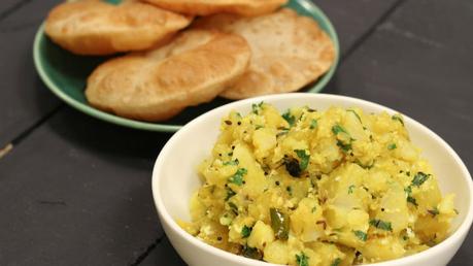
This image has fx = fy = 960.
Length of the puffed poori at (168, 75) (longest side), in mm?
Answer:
109 mm.
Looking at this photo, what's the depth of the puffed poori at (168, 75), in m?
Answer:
0.626 m from the camera.
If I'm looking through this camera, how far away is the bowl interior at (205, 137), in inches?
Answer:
Roughly 21.9 in from the viewpoint.
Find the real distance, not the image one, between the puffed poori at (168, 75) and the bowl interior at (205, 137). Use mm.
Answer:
Close to 84 mm.
